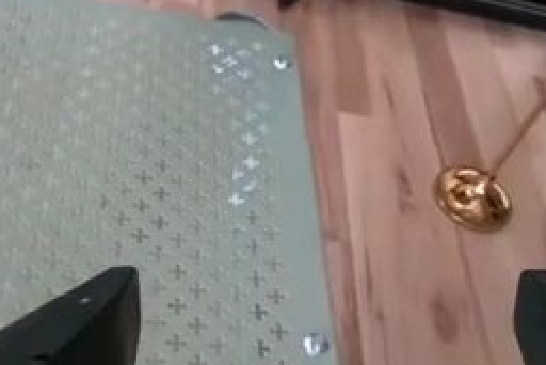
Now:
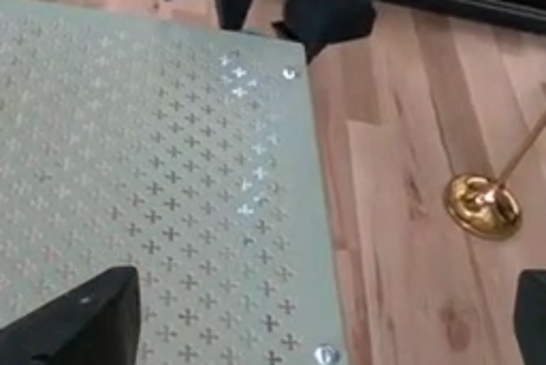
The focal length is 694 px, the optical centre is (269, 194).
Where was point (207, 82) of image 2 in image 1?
[198, 71]
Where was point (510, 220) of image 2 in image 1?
[500, 213]
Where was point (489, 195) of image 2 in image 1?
[479, 187]
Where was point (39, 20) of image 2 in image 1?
[29, 7]
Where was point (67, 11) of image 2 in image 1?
out of view
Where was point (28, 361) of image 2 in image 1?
on the gripper
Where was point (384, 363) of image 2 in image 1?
[374, 355]
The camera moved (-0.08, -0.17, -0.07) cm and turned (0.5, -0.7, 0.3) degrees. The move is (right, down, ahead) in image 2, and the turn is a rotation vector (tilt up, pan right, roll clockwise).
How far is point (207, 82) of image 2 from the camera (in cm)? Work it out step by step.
Match in image 1: (198, 71)
Lens distortion: small
With the camera's turn undone = (198, 71) rotated by (-0.5, 0.7, -0.3) degrees = (206, 78)
Parallax in y = 78 - 82 = -4 px, too small to triangulate
Depth ≈ 36.4 cm
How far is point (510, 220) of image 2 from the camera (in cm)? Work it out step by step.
Match in image 1: (500, 213)
Lens distortion: small
With the camera's turn undone = (500, 213) rotated by (-0.5, 0.7, -0.3) degrees = (510, 218)
Parallax in y = 218 - 220 = -2 px, too small to triangulate
Depth ≈ 56.8 cm
